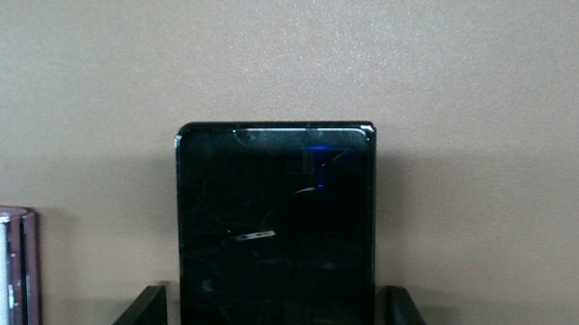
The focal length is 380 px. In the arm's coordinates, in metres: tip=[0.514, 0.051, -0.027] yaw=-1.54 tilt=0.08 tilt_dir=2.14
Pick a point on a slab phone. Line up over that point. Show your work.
Slab phone: pixel (276, 228)
Going straight down, the gripper lands at: (277, 295)
Gap right in the image ≈ 0.004 m
Gap up in the image ≈ 0.041 m
Image right, in the arm's axes = (cos(yaw), sin(yaw)) = (cos(-1.54), sin(-1.54)) = (0.031, -1.000)
Image up, in the arm's axes = (-sin(yaw), cos(yaw)) = (1.000, 0.031)
Move = gap right × image right + gap up × image up = 0.004 × (0.031, -1.000) + 0.041 × (1.000, 0.031) = (0.041, -0.003) m
Target = tip + move = (0.514, 0.051) + (0.041, -0.003) = (0.555, 0.048) m
Distance to move = √(0.041² + (-0.003)²) = 0.041 m
Lined up already (within 0.02 m)? 0.041 ≥ 0.02, so no
